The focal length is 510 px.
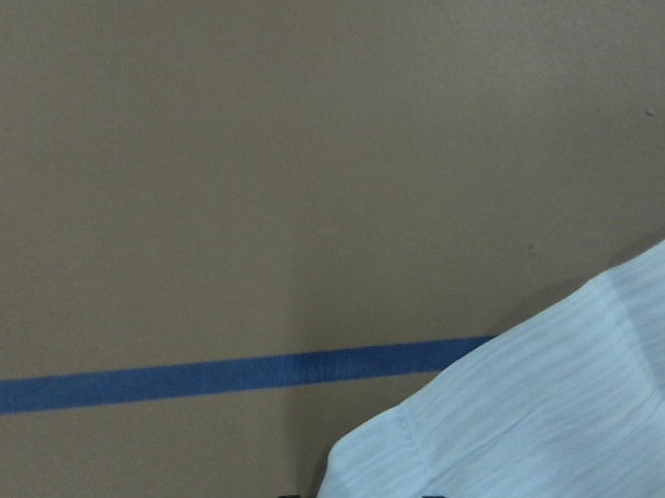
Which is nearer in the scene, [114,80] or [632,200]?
[114,80]

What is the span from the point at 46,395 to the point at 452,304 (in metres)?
0.13

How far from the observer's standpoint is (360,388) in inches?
6.57

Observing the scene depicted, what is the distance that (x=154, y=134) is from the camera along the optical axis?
0.546 feet

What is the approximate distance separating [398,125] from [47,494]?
6.39 inches

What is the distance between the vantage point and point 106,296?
159 millimetres

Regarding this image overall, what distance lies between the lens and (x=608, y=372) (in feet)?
0.57

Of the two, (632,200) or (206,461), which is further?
(632,200)

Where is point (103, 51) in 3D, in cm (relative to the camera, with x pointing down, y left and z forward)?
(-6.5, 7.6, 16.7)

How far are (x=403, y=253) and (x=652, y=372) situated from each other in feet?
0.32

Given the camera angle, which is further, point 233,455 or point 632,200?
point 632,200

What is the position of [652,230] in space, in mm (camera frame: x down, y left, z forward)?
(-7, -117, 187)

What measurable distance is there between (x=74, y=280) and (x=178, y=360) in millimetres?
41

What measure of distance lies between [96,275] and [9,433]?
0.174 ft

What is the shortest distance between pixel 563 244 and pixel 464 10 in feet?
0.30

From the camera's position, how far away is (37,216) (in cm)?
15.9

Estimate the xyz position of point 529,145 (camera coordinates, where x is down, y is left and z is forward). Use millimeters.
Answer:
(-37, -71, 184)

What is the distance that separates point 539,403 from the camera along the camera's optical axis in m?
0.17

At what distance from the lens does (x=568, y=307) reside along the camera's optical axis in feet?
0.57

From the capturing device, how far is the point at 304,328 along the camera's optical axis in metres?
0.17

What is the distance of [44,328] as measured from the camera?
156 mm
